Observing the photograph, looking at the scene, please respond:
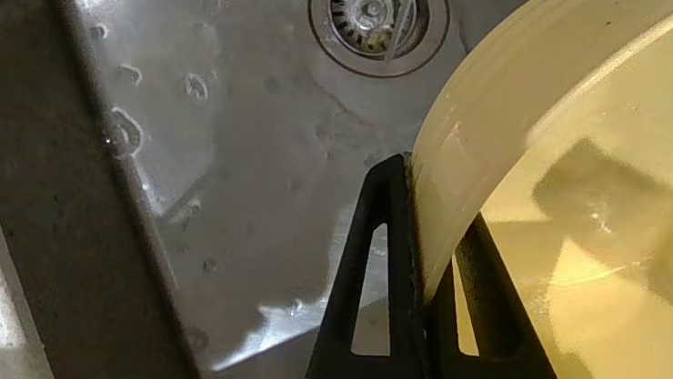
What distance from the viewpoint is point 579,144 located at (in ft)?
0.527

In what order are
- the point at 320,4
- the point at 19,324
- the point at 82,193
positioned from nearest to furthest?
1. the point at 19,324
2. the point at 82,193
3. the point at 320,4

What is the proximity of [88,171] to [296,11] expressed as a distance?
218 mm

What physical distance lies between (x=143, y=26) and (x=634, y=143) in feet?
1.412

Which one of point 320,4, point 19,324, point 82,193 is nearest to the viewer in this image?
point 19,324

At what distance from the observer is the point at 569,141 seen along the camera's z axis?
0.523 ft

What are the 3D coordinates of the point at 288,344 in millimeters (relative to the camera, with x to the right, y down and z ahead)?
(-35, 118, 446)

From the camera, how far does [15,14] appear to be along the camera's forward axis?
388 millimetres

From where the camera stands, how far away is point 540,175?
16.3cm

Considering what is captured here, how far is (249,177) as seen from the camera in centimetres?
47.5

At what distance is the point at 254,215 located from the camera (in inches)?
18.43

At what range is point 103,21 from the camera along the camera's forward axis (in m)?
0.495

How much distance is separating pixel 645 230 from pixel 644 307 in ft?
0.073

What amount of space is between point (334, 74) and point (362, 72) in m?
0.024

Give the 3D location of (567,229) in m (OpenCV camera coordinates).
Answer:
(0.067, 0.012, 0.170)

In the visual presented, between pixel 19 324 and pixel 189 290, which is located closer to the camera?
pixel 19 324

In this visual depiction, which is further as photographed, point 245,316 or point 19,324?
point 245,316

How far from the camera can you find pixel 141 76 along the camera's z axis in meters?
0.487

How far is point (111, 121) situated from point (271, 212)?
0.147 meters

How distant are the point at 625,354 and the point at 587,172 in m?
0.053

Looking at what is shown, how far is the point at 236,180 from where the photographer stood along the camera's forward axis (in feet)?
1.555

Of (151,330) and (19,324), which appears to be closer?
(19,324)

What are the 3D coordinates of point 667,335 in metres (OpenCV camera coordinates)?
(0.093, 0.041, 0.161)
